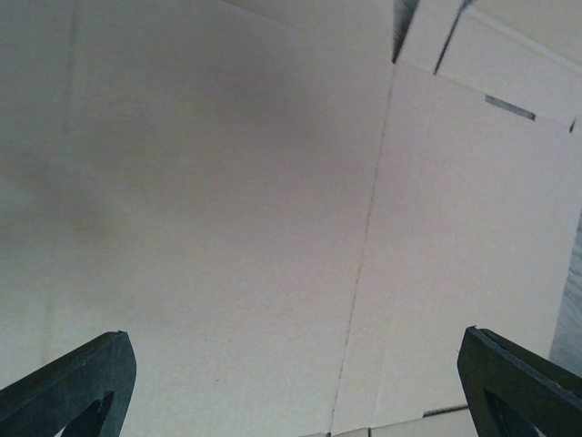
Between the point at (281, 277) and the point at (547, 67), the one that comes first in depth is the point at (281, 277).
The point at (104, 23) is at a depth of 122 mm.
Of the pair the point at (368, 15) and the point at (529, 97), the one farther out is the point at (529, 97).
